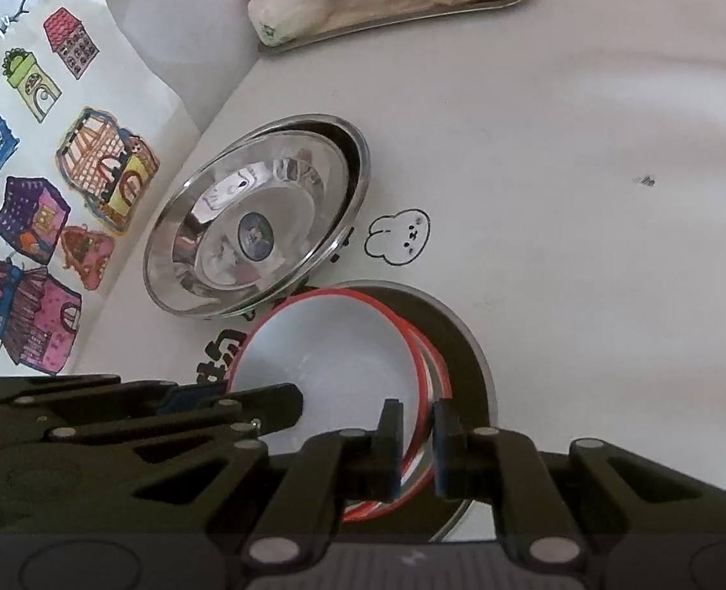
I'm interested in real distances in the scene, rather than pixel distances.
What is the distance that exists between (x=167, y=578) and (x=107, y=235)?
1.290ft

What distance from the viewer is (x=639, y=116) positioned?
0.836ft

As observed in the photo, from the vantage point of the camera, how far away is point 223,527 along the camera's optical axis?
6.6cm

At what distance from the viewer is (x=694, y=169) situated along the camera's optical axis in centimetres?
22.1

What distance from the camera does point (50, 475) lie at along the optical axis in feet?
0.284

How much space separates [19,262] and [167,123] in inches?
7.45

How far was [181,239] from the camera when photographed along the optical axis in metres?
0.331

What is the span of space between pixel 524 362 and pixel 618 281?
0.064 metres

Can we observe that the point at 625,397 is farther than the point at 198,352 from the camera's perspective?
No

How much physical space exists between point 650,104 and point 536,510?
29.7cm

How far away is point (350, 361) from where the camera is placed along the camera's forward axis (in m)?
0.179

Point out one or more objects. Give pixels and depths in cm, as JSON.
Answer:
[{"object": "dark steel plate", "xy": [473, 358], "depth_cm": 17.0}, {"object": "white bowl", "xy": [333, 358], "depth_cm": 18.3}]

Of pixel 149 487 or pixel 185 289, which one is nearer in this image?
pixel 149 487

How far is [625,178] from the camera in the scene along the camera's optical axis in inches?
9.41

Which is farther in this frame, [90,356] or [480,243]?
[90,356]

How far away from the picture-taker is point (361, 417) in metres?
0.174

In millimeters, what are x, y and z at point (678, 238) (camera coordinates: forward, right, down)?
(209, 163, -30)

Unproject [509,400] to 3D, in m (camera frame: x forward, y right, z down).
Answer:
(0.209, 0.067, 0.049)
